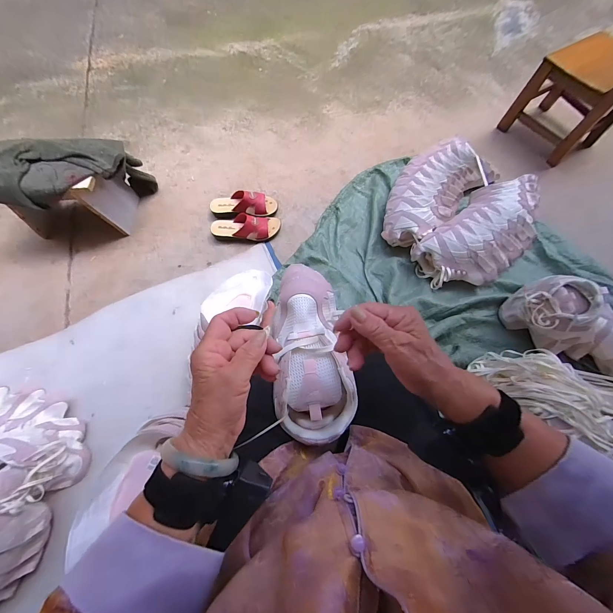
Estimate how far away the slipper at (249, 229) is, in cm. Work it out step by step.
Edge pixels: (211, 225), (280, 229)
Real span parallel to the image plane ~ 23.0 cm
Apparent span = sqrt((280 - 211)**2 + (229 - 225)**2) = 69 px
Focal length ~ 290 px
Depth = focal length * real span / apparent span = 290 * 23.0 / 69 = 96.7 cm
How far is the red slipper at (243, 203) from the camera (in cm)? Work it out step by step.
Edge pixels: (209, 204), (278, 203)
Real span parallel to the image plane ~ 23.6 cm
Apparent span = sqrt((278 - 209)**2 + (204 - 203)**2) = 69 px
Depth = focal length * real span / apparent span = 290 * 23.6 / 69 = 99.2 cm
